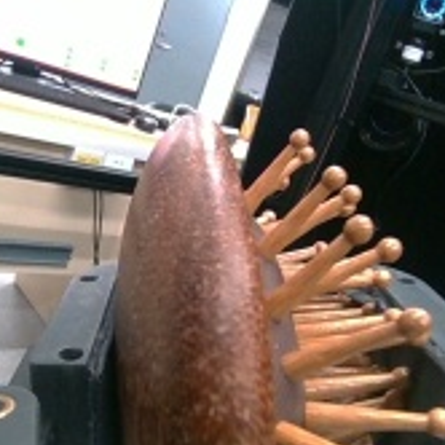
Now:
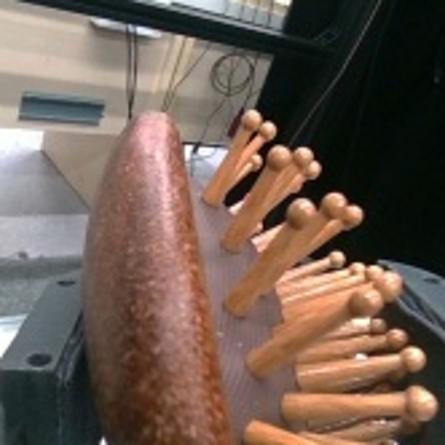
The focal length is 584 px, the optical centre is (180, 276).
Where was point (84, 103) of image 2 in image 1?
[53, 247]
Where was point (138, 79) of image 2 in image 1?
[103, 225]
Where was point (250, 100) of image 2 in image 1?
hidden
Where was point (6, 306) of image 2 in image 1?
out of view
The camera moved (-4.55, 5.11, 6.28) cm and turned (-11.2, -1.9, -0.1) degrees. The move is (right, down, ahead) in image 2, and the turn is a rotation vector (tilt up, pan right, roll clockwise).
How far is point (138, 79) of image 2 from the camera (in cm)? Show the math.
Match in image 1: (103, 225)
Lens distortion: small
With the camera's turn undone = (103, 225) rotated by (11.2, 1.9, 0.1) degrees = (120, 107)
Disparity in y = 107 - 79 = 28 px
Pixels from centre = 107 - 276 = -169 px
Depth = (focal length * move down - pixels from centre * move ahead) / disparity = (584 * 5.11 - (-169) * 6.28) / 28 = (2984.24 - (-1061.32)) / 28 = 4045.56 / 28 = 144.5 cm
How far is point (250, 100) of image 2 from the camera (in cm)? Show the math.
Match in image 1: hidden, so can't triangulate
Depth ~ 162.6 cm
